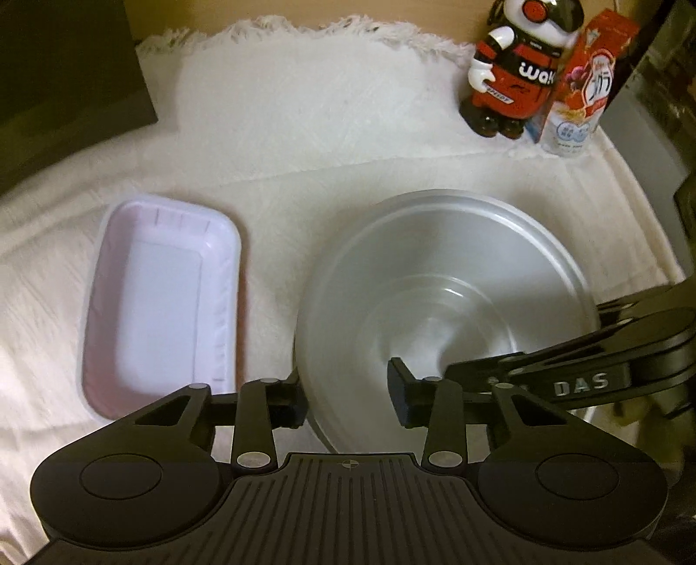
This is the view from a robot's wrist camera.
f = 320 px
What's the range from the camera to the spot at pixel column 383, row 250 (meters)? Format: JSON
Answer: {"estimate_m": 0.147}
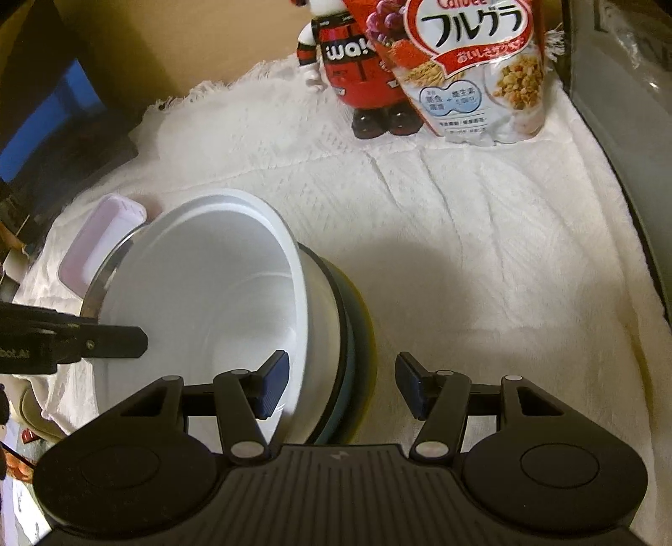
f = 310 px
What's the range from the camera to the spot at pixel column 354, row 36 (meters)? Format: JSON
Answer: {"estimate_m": 0.235}
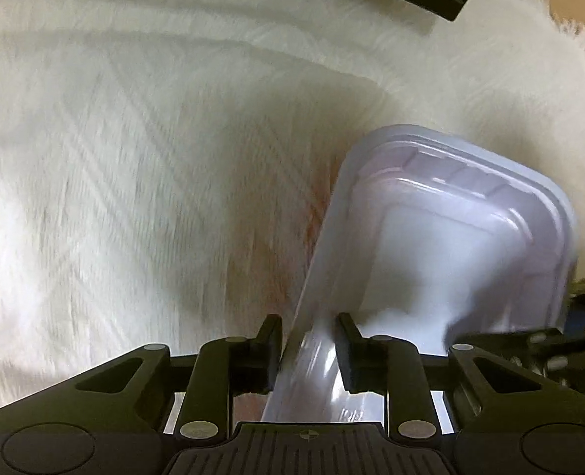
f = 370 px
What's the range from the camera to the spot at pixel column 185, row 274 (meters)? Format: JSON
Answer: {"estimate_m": 0.150}
